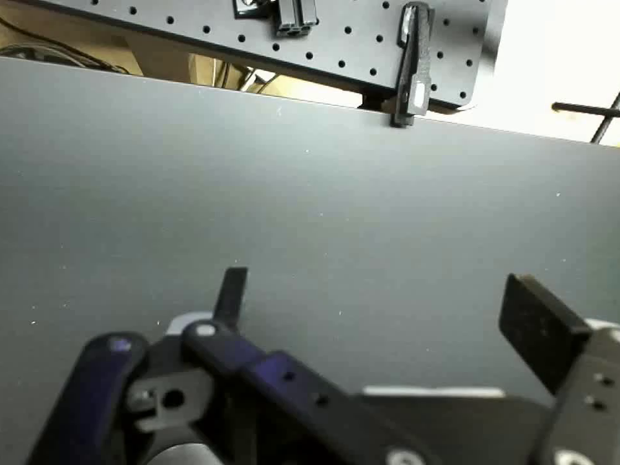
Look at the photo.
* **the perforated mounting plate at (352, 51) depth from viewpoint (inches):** 16.3
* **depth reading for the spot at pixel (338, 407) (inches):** 3.3
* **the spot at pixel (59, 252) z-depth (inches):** 15.2
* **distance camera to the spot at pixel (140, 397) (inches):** 4.0
